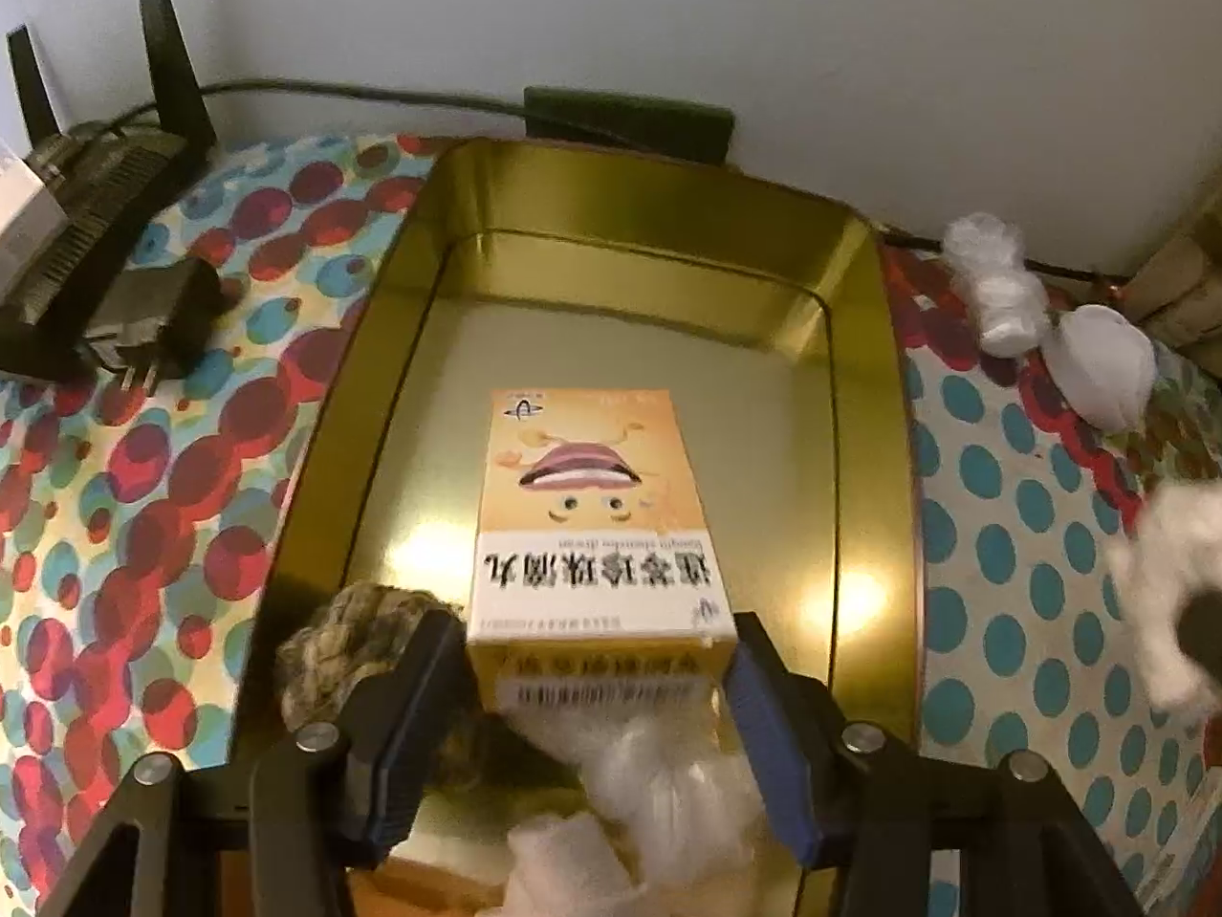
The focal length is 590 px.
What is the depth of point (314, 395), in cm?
19.2
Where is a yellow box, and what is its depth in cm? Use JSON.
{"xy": [596, 592], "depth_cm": 10.9}
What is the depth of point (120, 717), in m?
0.140
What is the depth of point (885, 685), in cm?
12.8
